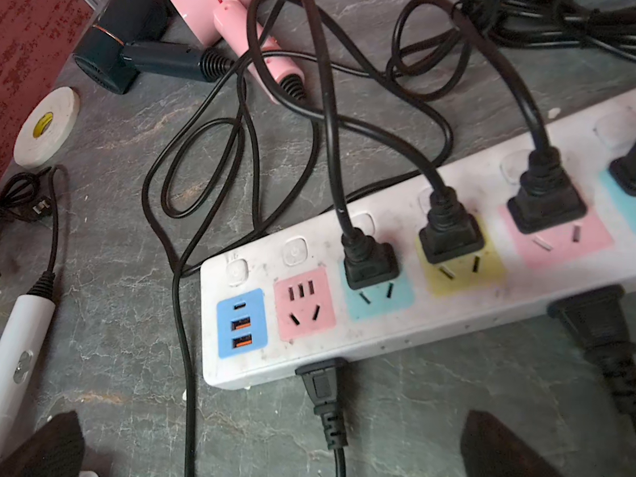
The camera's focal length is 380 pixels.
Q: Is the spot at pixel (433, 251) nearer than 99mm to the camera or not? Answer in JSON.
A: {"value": false}
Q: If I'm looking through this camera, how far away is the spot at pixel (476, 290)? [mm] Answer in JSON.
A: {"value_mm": 190}
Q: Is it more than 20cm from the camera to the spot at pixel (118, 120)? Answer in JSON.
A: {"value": true}
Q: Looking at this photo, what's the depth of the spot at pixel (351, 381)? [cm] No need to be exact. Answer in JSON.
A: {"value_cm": 22}
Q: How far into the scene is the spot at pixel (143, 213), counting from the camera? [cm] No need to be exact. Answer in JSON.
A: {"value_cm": 35}
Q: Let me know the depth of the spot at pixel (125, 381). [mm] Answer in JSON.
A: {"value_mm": 285}
